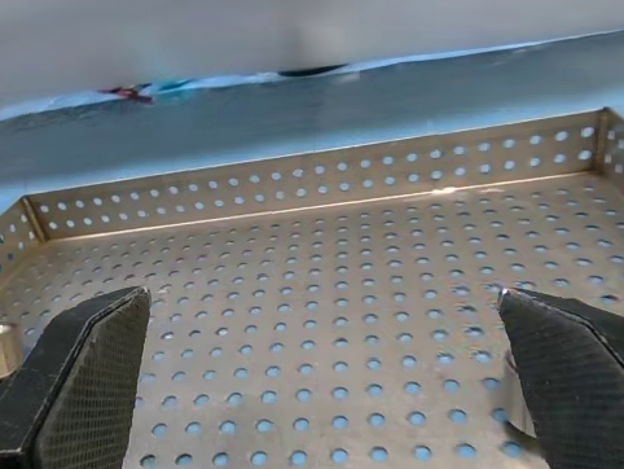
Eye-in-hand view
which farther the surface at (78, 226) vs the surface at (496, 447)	The surface at (78, 226)
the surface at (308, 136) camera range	48 cm
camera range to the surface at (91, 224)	37 cm
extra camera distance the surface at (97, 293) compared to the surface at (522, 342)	21 cm
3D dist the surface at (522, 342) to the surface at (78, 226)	35 cm
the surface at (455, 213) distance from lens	32 cm
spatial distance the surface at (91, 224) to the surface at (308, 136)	21 cm
